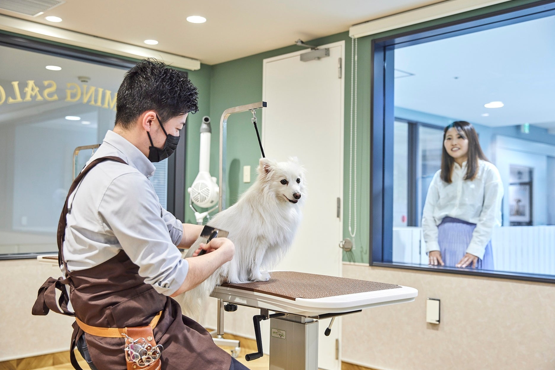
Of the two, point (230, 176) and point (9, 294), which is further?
point (230, 176)

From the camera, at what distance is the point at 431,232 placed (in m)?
3.59

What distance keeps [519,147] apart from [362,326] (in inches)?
74.2

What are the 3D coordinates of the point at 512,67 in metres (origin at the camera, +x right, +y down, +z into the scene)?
(1.74, -0.87, 3.72)

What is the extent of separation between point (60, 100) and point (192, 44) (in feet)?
3.68

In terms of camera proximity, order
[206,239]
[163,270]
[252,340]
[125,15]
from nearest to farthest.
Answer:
[163,270] < [206,239] < [125,15] < [252,340]

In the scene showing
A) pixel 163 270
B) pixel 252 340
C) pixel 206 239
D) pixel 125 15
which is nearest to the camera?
pixel 163 270

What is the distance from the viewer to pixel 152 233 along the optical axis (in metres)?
1.23

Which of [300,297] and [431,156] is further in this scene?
[431,156]

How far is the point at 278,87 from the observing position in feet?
13.4

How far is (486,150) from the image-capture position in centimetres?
402

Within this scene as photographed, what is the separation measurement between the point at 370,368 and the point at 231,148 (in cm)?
219

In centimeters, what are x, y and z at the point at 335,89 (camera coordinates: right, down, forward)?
(42, -70, 368)

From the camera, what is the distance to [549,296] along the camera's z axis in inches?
107

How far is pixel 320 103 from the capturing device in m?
3.77

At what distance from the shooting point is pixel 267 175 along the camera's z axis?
86.4 inches

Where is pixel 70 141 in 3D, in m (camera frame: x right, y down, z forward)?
(-1.61, -0.34, 3.89)

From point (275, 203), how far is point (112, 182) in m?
1.01

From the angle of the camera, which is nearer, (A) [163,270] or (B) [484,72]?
(A) [163,270]

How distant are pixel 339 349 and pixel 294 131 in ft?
5.46

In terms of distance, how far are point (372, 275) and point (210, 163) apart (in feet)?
6.52

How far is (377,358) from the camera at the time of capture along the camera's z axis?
3366mm

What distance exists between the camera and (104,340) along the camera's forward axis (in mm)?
1284
